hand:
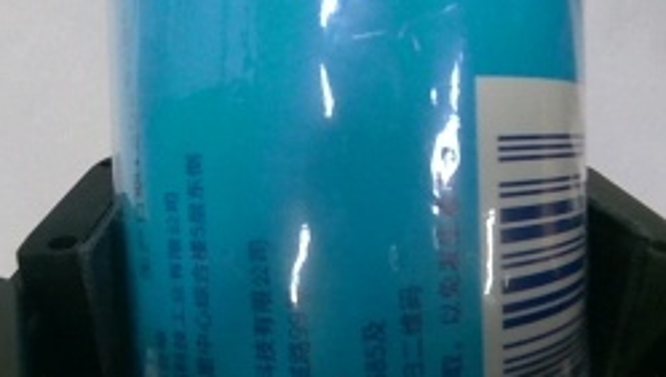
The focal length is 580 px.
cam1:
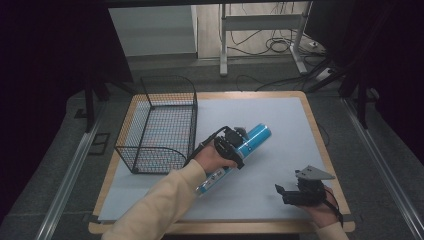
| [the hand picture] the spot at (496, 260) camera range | 6.9 centimeters |
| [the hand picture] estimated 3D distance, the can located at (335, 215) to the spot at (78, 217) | 3.9 centimeters |
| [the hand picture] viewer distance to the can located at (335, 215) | 6.4 centimeters |
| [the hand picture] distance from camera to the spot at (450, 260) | 6.7 centimeters |
